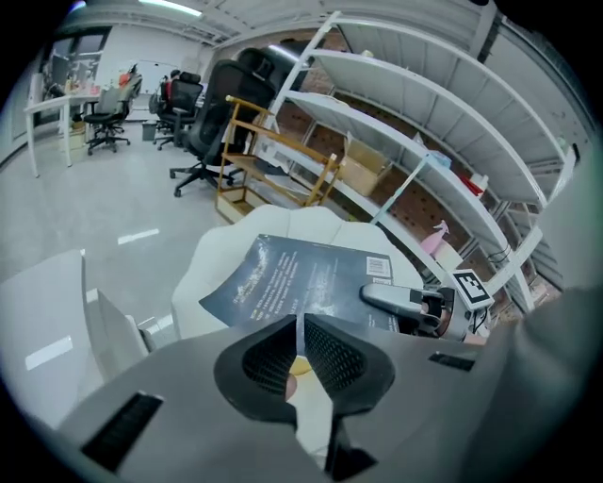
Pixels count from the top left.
The distance from the camera to the point at x=315, y=241 is 57.5 cm.
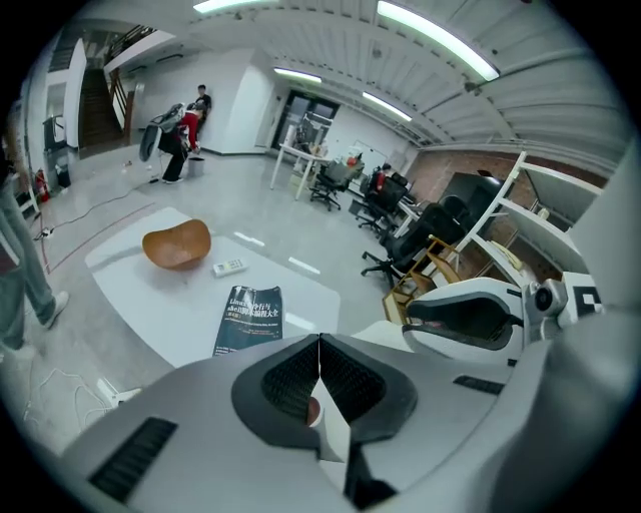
The distance from the camera to the point at x=229, y=198 is 170.4 cm.
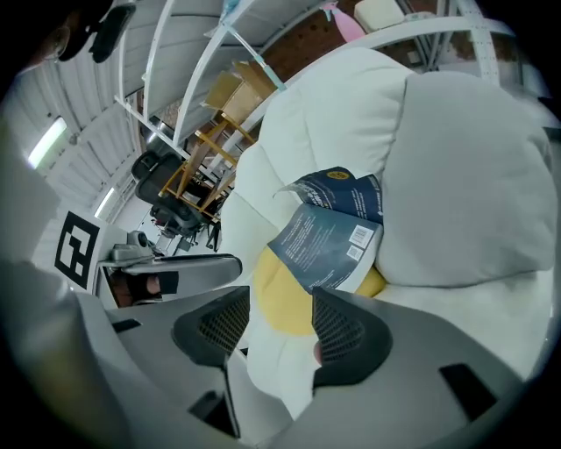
The distance from the camera to the point at x=173, y=217 is 100.7 cm.
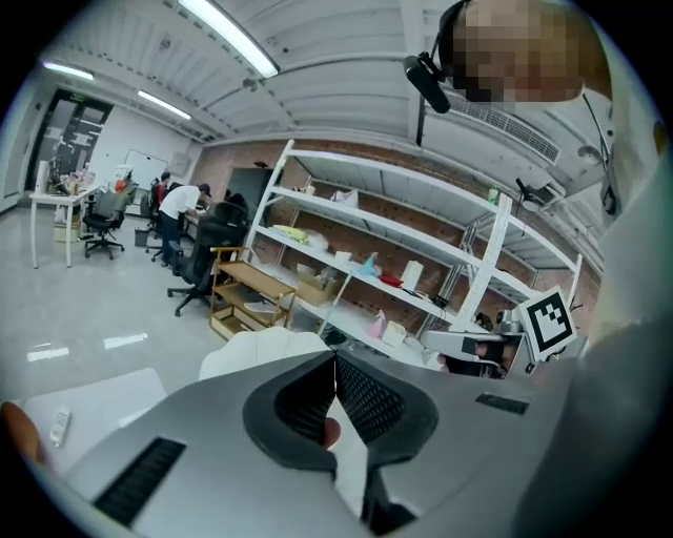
The distance from the camera to the point at x=250, y=161 is 240.4 cm.
